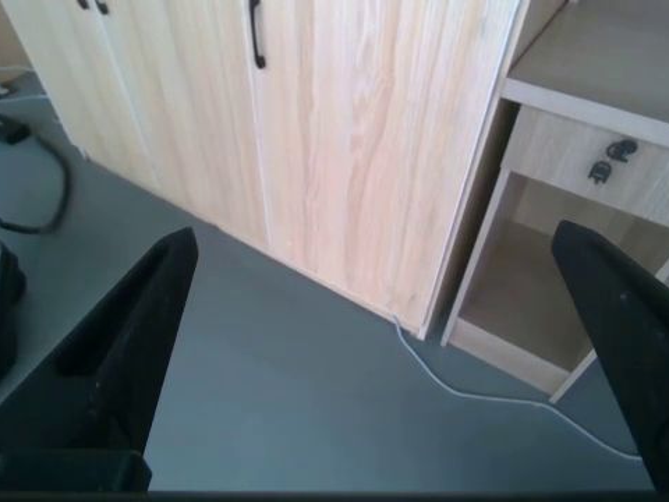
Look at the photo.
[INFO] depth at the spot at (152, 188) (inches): 46.6
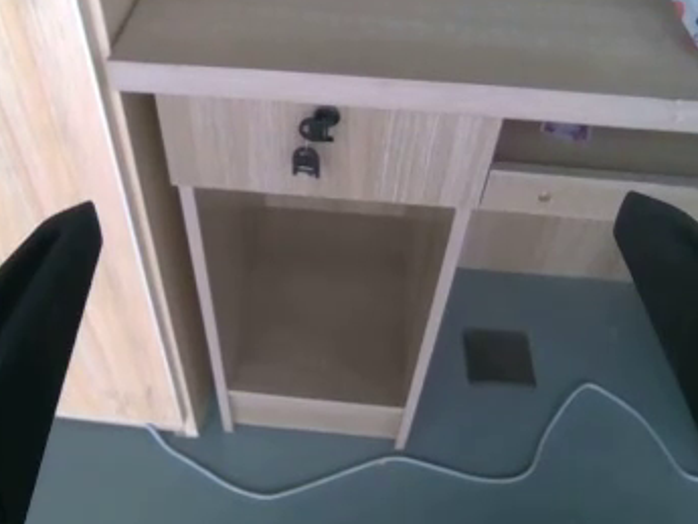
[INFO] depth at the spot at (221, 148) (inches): 20.6
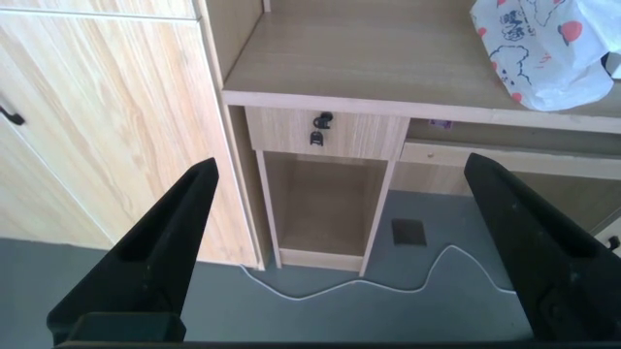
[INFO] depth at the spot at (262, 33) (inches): 23.2
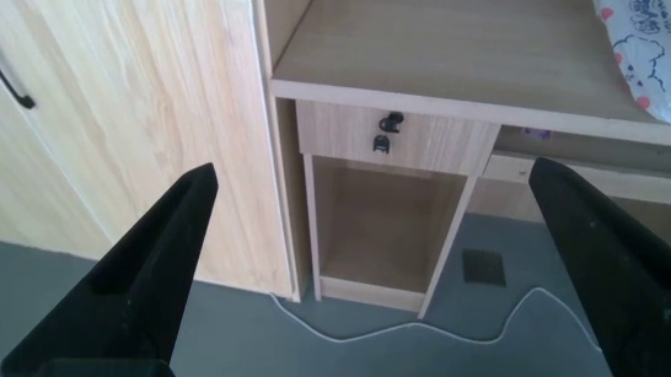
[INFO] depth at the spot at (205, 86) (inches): 20.2
